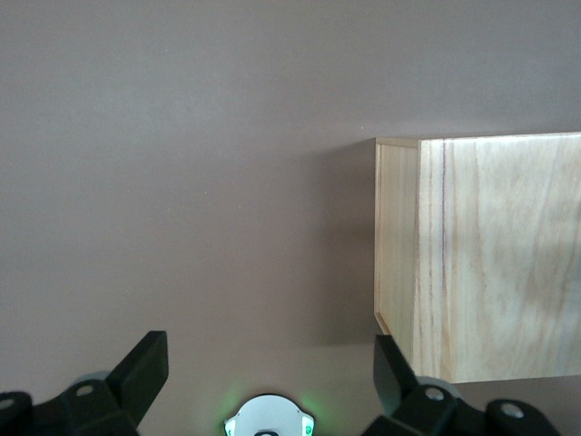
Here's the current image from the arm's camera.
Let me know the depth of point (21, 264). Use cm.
Estimated at 65.8 centimeters.
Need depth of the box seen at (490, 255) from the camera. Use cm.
About 45.5 centimeters.
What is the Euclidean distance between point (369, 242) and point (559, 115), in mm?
roughly 404 millimeters
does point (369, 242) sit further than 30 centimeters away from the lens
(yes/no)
yes
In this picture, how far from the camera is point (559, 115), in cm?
Around 62.2 centimeters.
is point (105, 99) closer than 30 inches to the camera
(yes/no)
yes
